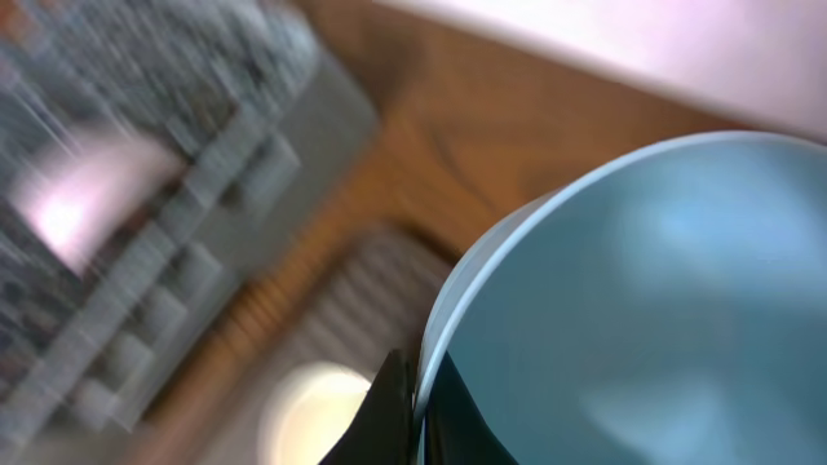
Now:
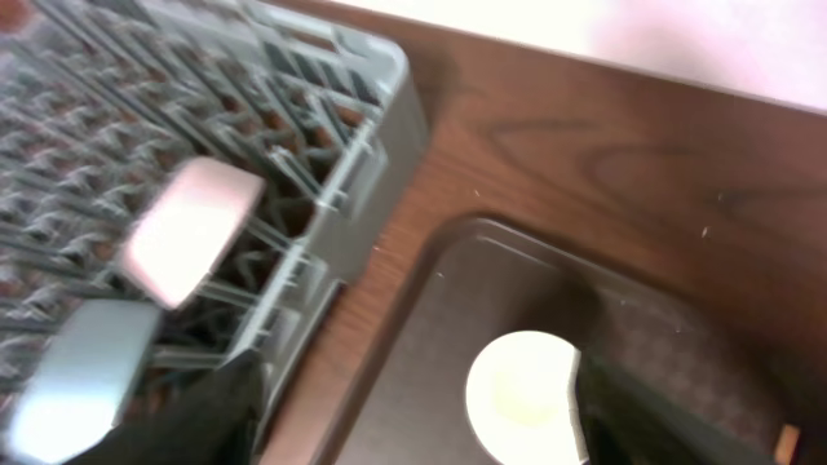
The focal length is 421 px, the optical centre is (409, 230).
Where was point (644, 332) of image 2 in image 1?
hidden
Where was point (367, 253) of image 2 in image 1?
[287, 250]
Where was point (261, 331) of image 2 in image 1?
[127, 317]
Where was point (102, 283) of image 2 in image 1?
hidden
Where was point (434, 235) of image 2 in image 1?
[354, 241]
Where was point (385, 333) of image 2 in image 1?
[286, 334]
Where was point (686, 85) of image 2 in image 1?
[683, 97]
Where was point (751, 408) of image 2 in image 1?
out of view
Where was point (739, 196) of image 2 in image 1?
hidden
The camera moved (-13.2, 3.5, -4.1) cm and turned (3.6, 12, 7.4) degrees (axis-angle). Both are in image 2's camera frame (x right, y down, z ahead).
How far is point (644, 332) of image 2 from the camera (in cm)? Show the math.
Same point in image 1: hidden, so can't triangulate
Depth by eye ~ 31.4 cm
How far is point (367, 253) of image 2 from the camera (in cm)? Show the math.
Same point in image 1: (287, 250)
Lens distortion: small
With the camera's turn undone = (287, 250) rotated by (-3.6, -12, -7.4) degrees = (189, 303)
Parallax in x = 189 - 367 = -178 px
Pixels from centre = 189 - 409 = -220 px
Depth = (focal length * move right - pixels from centre * move ahead) / parallax = (421 * (-13.2) - (-220) * (-4.1)) / (-178) = (-5557.2 - 902) / (-178) = -6459.2 / (-178) = 36.3 cm
